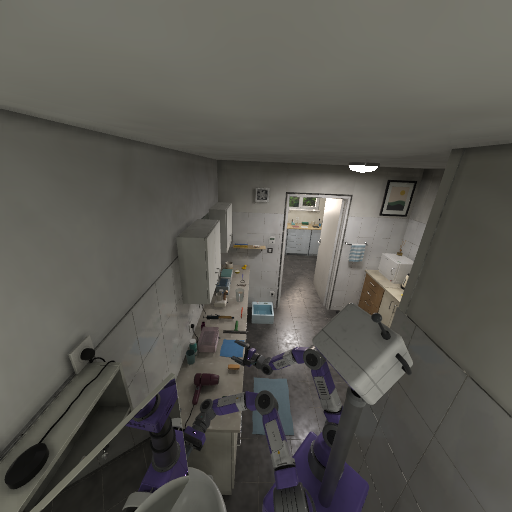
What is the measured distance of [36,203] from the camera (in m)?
0.553

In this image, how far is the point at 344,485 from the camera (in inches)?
36.67

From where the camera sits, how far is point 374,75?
236 mm

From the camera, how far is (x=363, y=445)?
4.485 ft

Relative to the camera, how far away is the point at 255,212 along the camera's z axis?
3323mm

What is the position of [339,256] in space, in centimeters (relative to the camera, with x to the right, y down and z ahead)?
(140.5, 0.8, 364.0)

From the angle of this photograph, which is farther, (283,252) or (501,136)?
(283,252)

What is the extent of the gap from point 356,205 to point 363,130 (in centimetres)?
305.2

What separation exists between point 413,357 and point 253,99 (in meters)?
1.190

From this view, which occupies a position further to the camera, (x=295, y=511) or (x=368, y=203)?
(x=368, y=203)

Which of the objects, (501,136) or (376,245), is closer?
(501,136)

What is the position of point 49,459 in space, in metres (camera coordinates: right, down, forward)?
(-0.468, 0.461, 0.490)

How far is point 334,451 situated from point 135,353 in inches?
36.55

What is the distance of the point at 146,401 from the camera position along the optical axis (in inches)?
24.34

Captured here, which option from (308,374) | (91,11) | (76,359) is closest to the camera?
(91,11)

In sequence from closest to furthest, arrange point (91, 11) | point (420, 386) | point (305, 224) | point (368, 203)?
point (91, 11), point (420, 386), point (368, 203), point (305, 224)

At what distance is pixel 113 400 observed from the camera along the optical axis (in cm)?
78.8

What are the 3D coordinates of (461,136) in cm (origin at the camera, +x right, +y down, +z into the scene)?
(53.7, -31.3, 56.6)

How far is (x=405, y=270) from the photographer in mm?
3120

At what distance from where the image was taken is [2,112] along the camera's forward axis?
0.473 meters

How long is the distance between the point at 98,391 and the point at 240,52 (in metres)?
0.863

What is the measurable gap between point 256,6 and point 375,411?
1.686 metres

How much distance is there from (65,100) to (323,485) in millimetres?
1391
